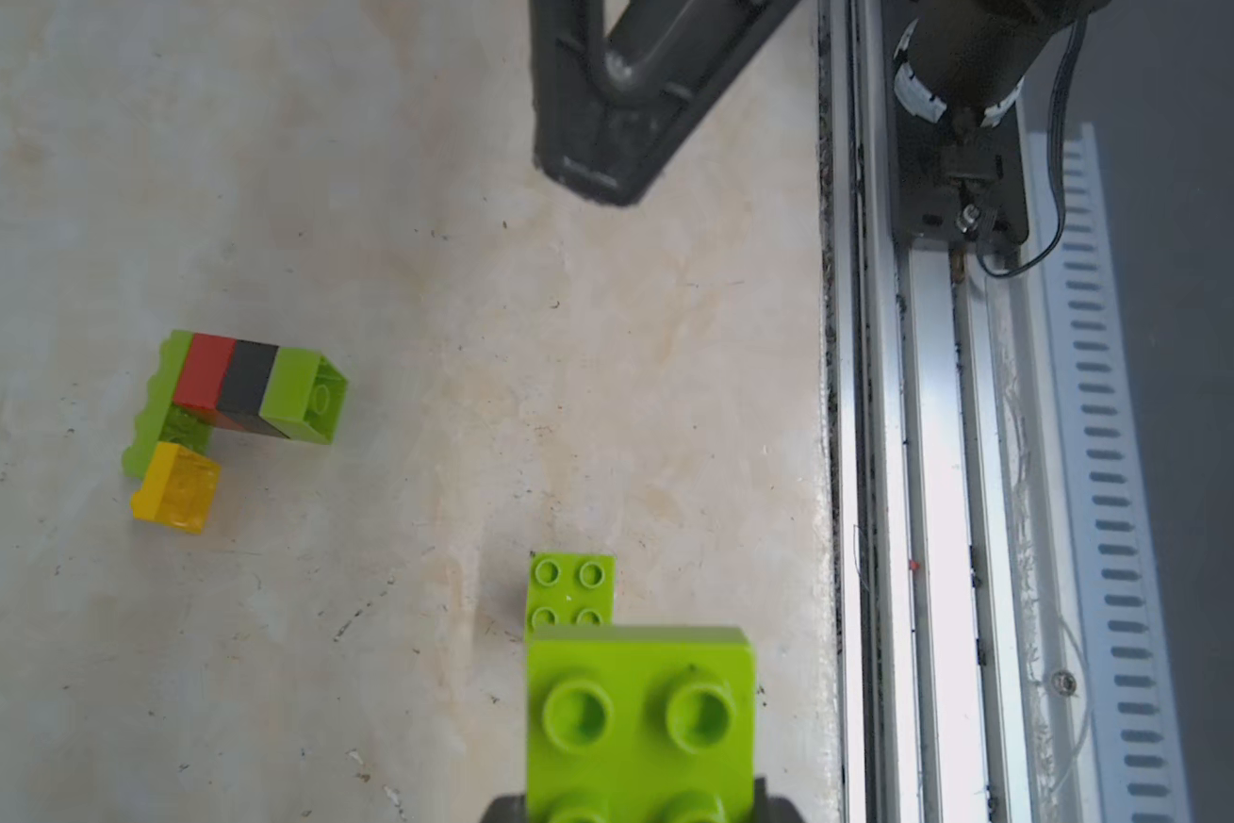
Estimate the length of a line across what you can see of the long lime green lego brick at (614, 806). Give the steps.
Actual span ≈ 2.8 cm
Edges: (527, 806), (751, 807)
Span in the image = √((751 − 527)² + (807 − 806)²) = 224 px
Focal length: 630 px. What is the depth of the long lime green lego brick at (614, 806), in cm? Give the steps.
Distance = focal length × actual span ÷ span in the image = 630 × 2.8 ÷ 224 = 7.9 cm
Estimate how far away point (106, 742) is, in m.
0.261
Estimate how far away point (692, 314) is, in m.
0.324
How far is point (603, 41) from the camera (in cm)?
8.0
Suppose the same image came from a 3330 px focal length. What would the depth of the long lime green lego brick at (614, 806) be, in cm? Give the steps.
Distance = focal length × actual span ÷ span in the image = 3330 × 2.8 ÷ 224 = 41.6 cm
